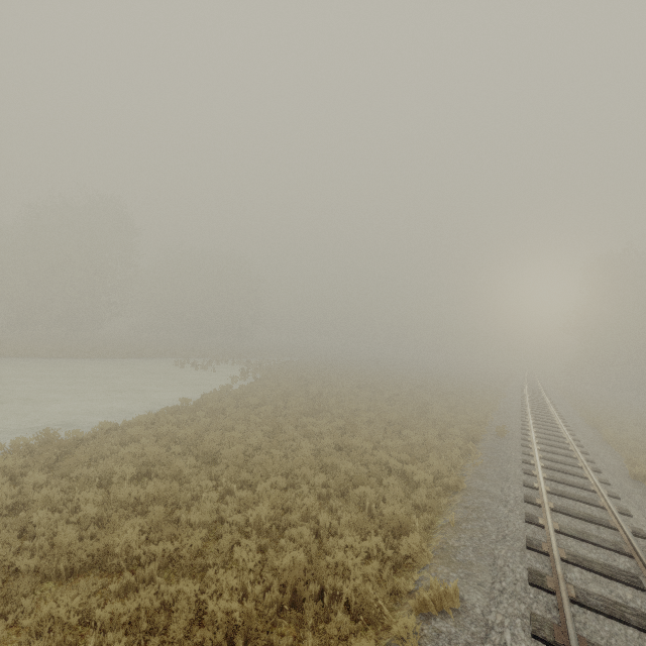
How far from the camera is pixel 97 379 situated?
23406mm

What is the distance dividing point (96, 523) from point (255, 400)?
10.9m

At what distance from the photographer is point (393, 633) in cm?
454

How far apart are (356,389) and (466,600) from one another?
1942 centimetres

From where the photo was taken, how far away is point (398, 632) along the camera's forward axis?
454 centimetres

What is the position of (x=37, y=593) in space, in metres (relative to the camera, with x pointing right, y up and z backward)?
(-4.69, -4.44, -5.31)

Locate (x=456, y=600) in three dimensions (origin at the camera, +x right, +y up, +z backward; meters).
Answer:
(2.18, -4.52, -5.27)

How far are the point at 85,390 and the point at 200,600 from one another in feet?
64.3

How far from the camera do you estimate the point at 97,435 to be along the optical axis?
451 inches

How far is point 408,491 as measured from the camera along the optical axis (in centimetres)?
991

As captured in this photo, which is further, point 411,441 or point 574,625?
point 411,441

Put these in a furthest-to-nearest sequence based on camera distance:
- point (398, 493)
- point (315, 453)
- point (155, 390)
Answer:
1. point (155, 390)
2. point (315, 453)
3. point (398, 493)

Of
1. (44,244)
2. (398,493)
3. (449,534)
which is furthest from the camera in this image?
(44,244)

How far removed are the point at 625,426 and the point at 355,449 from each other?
21.8 meters

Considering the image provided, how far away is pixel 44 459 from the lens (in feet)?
29.6

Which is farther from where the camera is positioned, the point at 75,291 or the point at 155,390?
the point at 75,291

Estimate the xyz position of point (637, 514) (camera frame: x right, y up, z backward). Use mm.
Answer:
(8654, -5265, -8891)

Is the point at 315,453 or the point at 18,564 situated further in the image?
the point at 315,453

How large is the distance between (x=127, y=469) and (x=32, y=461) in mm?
2980

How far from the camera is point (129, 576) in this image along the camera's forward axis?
5.49 meters

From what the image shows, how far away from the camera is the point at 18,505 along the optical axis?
7.20m
